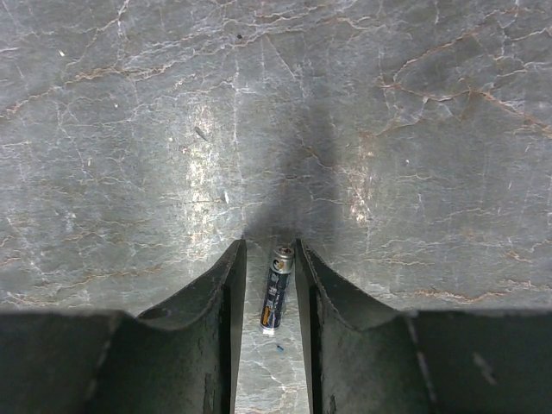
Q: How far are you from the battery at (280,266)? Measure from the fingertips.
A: 0.9 centimetres.
